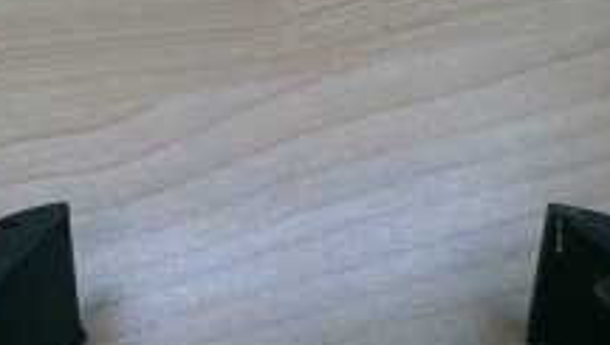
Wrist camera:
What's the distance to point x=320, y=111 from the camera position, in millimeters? About 127 mm
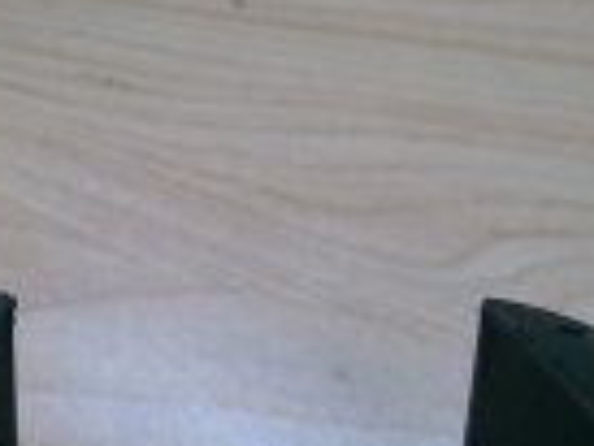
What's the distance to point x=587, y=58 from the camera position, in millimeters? About 198 mm
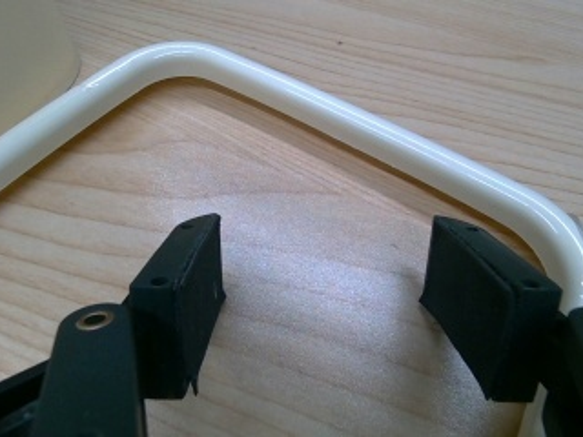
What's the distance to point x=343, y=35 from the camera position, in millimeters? About 166 mm
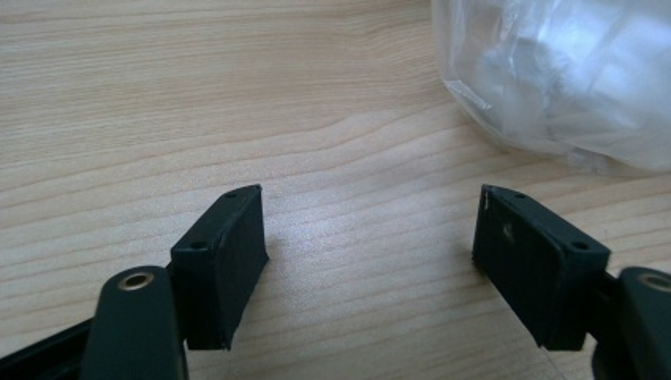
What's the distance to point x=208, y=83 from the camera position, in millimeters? About 143 mm
